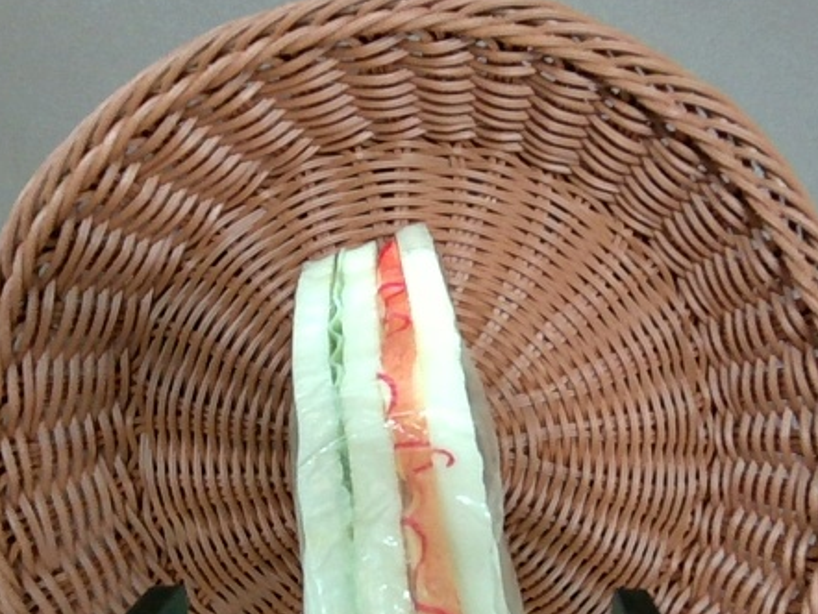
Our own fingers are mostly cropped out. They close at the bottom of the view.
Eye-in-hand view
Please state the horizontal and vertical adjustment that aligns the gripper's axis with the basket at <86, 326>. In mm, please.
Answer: 113 left; 53 up
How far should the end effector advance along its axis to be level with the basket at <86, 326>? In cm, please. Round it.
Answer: 9
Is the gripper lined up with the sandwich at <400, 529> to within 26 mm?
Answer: Yep
